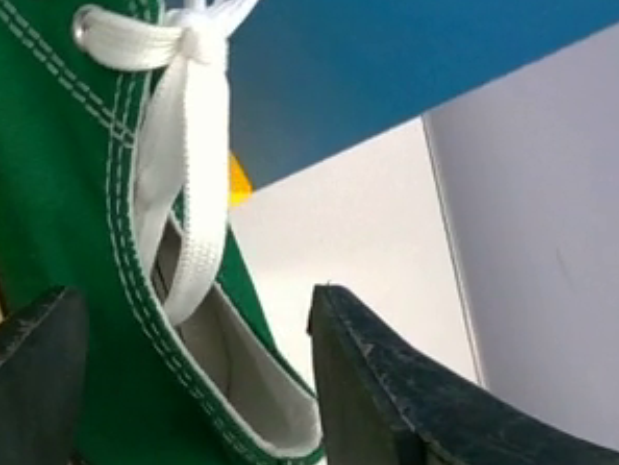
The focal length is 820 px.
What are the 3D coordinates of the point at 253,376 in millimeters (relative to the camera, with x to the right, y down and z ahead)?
(-12, 31, 175)

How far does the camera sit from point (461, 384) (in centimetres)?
9.8

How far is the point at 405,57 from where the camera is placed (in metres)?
0.211

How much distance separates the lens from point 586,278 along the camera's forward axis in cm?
72.0

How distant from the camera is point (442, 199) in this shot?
0.784m

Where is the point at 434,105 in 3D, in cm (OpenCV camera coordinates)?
(3.2, -3.3, 21.2)

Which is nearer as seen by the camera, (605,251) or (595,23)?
(595,23)

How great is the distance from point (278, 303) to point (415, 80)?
1.375 ft

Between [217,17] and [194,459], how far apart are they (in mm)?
91

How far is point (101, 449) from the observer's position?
0.181m

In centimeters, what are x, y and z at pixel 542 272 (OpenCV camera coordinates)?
(20.6, 3.5, 75.1)

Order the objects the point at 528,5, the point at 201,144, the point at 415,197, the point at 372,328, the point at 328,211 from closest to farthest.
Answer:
the point at 372,328, the point at 201,144, the point at 528,5, the point at 328,211, the point at 415,197

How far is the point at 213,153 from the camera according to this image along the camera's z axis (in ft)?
0.523

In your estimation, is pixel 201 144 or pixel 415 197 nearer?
pixel 201 144

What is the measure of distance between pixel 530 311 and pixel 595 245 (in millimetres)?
87

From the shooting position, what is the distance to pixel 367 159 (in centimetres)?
72.0

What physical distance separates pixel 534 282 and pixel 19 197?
2.111 ft

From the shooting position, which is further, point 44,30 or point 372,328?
point 44,30

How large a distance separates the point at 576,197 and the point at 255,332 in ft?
1.959

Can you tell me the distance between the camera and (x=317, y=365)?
14.6 cm

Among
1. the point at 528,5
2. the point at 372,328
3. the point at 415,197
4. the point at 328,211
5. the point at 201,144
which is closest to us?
the point at 372,328

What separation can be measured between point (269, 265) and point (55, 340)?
1.632ft

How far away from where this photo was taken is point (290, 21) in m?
0.228
